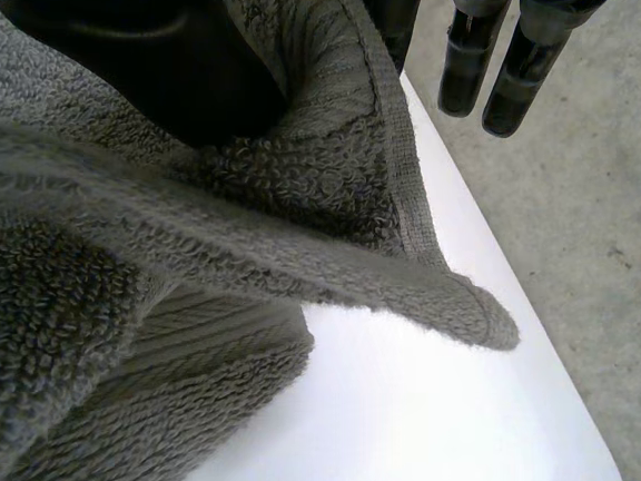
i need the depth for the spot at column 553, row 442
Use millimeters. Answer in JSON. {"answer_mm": 386}
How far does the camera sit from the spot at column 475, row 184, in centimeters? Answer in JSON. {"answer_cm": 54.1}
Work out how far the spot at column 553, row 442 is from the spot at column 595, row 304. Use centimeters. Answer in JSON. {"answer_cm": 17.6}
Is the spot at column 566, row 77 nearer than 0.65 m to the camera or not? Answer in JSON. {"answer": true}
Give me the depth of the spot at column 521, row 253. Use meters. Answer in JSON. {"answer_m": 0.521}
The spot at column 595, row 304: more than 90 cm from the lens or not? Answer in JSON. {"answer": false}
